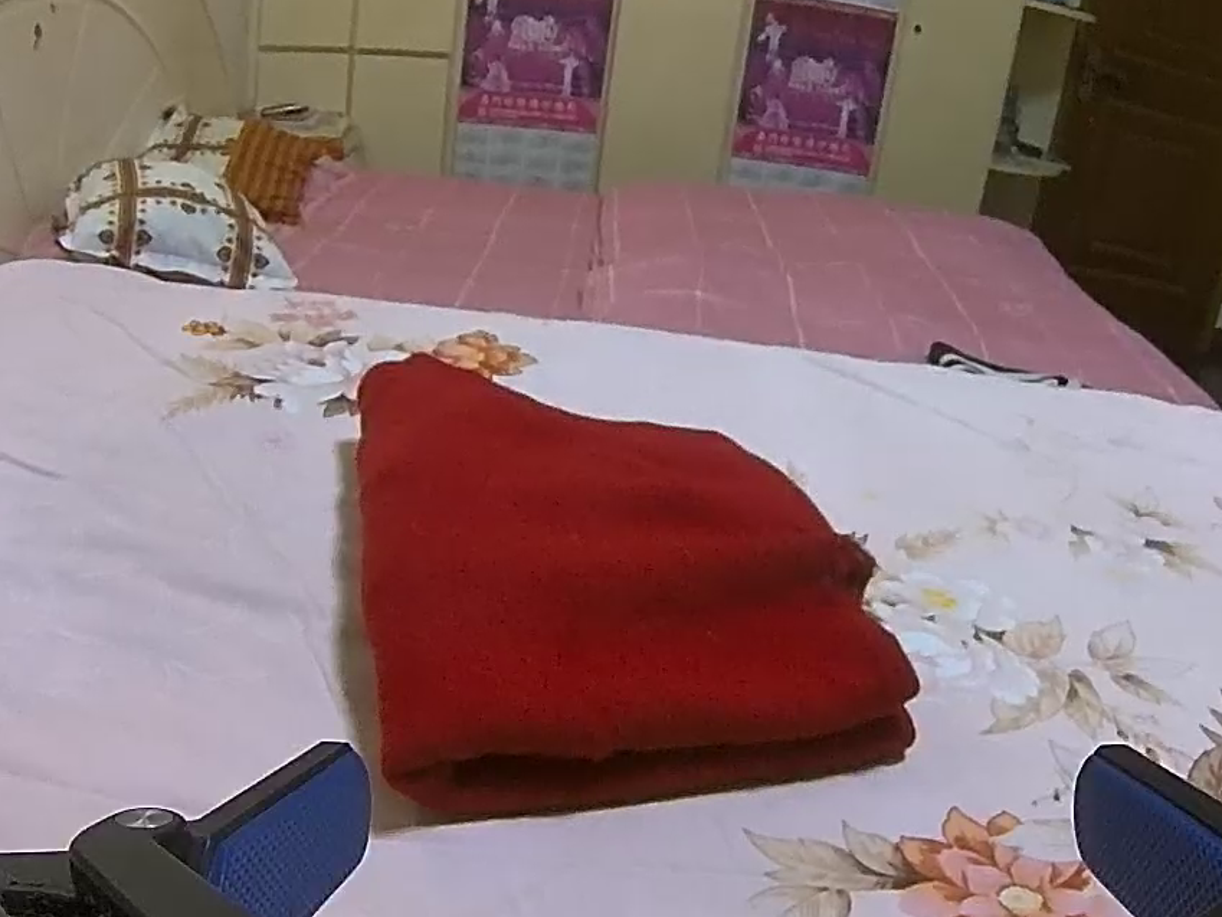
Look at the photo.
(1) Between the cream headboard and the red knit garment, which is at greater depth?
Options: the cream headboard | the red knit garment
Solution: the cream headboard
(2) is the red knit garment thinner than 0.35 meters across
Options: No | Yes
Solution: Yes
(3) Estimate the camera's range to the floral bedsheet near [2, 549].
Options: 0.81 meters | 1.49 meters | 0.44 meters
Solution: 0.44 meters
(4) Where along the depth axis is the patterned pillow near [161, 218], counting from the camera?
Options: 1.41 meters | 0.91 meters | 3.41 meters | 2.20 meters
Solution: 1.41 meters
